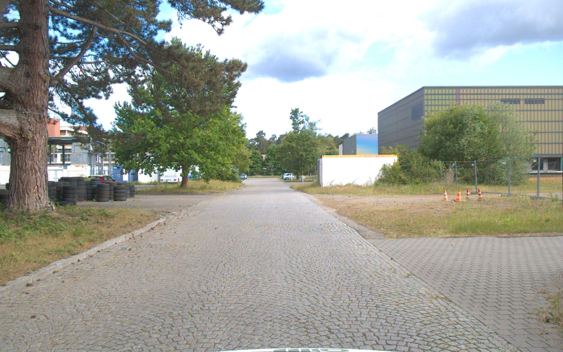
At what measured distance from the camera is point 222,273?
7.21m

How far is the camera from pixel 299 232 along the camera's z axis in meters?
12.3

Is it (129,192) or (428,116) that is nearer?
(129,192)

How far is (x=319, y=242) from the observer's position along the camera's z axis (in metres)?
10.5

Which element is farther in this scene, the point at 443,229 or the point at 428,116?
the point at 428,116

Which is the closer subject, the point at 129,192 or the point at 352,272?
the point at 352,272

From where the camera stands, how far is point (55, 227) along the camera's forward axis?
34.6 ft

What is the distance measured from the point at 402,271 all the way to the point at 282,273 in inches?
76.9

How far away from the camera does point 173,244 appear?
10336 mm

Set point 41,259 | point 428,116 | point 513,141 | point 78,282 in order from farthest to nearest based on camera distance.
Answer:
point 428,116 > point 513,141 > point 41,259 > point 78,282

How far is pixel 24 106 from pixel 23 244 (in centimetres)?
575

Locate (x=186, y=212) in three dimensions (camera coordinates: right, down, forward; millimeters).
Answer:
(-3992, 1495, 18916)

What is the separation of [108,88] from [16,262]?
14.3 metres

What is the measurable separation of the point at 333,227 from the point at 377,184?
80.8ft

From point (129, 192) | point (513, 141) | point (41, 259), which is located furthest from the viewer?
point (513, 141)

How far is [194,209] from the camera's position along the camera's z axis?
2131cm

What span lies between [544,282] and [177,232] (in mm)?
9015

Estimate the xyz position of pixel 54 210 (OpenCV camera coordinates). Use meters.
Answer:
(-6.51, 0.99, 13.34)

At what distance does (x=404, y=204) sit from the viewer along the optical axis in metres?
21.6

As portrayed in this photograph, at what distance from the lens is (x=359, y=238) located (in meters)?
11.2

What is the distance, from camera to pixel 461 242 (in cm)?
1018

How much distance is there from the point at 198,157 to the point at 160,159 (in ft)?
10.2

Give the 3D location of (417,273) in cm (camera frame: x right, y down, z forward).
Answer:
(205, 150, 737)
